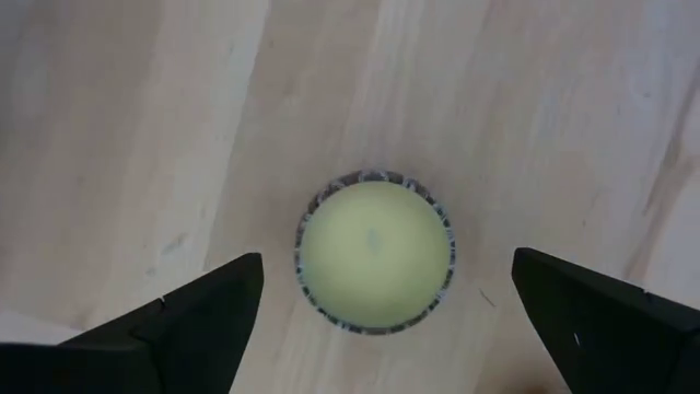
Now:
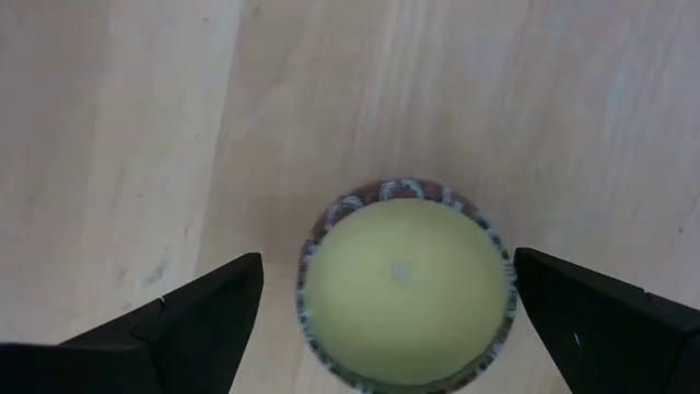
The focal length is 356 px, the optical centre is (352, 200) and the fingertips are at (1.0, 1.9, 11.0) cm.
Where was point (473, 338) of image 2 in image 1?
[424, 287]
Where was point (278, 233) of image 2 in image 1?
[276, 214]
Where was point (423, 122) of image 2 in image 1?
[393, 127]
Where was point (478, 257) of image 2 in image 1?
[427, 226]
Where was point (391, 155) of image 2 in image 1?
[367, 153]
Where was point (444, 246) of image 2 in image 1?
[400, 216]
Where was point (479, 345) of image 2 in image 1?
[430, 293]
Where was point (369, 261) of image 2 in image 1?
[345, 226]
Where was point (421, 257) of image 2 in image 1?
[388, 226]
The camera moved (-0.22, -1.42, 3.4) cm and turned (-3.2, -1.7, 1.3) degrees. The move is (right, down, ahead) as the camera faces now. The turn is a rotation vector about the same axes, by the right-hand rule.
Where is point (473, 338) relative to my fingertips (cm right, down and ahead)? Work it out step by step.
Match in image 1: (424, 287)
Lens distortion: small
With the camera's turn undone = (424, 287) rotated by (3.2, 1.7, -1.3) degrees = (436, 265)
Parallax in y = 265 - 338 = -73 px
Pixels from centre = 265 - 200 = 65 px
Depth = (focal length × move down - pixels from centre × move ahead) / parallax = (356 × (-1.42) - 65 × 3.4) / (-73) = (-505.52 - 221) / (-73) = -726.52 / (-73) = 10.0 cm
Right of the camera = (x - centre x) × depth / focal length = (473 - 352) × 10.0 / 356 = 3.4 cm
Down from the camera = (y - centre y) × depth / focal length = (338 - 200) × 10.0 / 356 = 3.9 cm
Offset = (right, down, depth) - fingertips = (3.4, 3.9, 10.0) - (1.0, 1.9, 11.0) = (2.4, 2.0, -1.0) cm
Between the fingers? maybe
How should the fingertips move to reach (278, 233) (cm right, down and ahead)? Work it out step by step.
Match in image 1: (276, 214)
Lens distortion: small
With the camera's turn undone = (276, 214) rotated by (3.2, 1.7, -1.3) degrees = (287, 196)
Parallax in y = 196 - 233 = -37 px
Pixels from centre = 196 - 200 = -4 px
Depth = (focal length × move down - pixels from centre × move ahead) / parallax = (356 × (-1.42) - (-4) × 3.4) / (-37) = (-505.52 - (-13.6)) / (-37) = -491.92 / (-37) = 13.3 cm
Right of the camera = (x - centre x) × depth / focal length = (278 - 352) × 13.3 / 356 = -2.8 cm
Down from the camera = (y - centre y) × depth / focal length = (233 - 200) × 13.3 / 356 = 1.2 cm
Offset = (right, down, depth) - fingertips = (-2.8, 1.2, 13.3) - (1.0, 1.9, 11.0) = (-3.8, -0.7, 2.3) cm
Between the fingers? no
